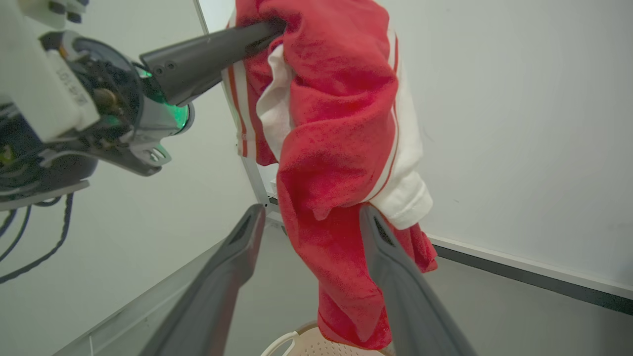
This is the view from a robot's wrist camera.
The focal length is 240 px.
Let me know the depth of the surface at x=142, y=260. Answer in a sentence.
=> I'd estimate 69.4 centimeters.
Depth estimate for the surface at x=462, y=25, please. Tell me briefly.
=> Somewhere near 42.0 centimeters.
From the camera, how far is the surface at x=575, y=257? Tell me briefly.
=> 47.8 centimeters from the camera.
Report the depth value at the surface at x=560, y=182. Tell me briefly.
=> Depth: 43.6 centimeters.
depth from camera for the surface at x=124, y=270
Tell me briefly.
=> Depth: 66.8 centimeters.
